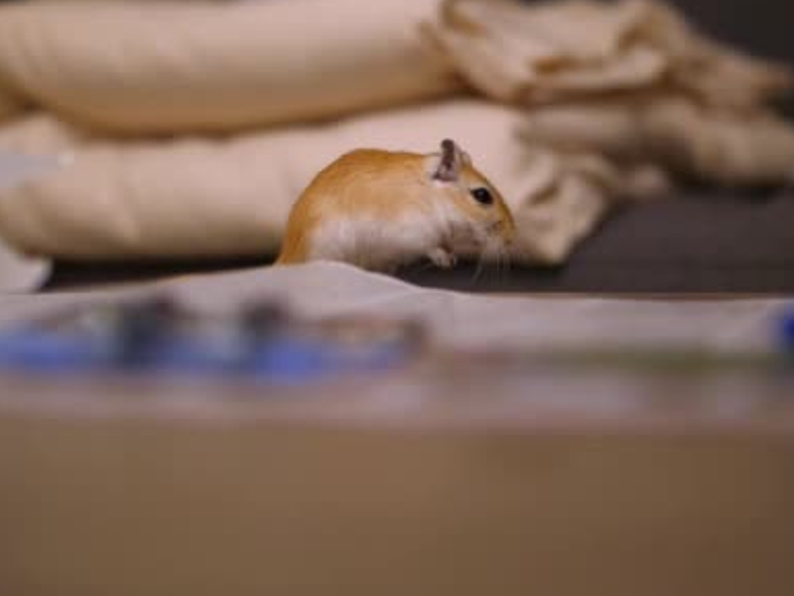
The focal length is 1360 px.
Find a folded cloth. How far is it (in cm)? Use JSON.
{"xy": [331, 95], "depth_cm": 95.4}
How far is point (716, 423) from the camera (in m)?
0.370
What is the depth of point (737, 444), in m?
0.371
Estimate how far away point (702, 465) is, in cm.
37.4
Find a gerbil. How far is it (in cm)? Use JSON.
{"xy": [399, 211], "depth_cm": 53.9}
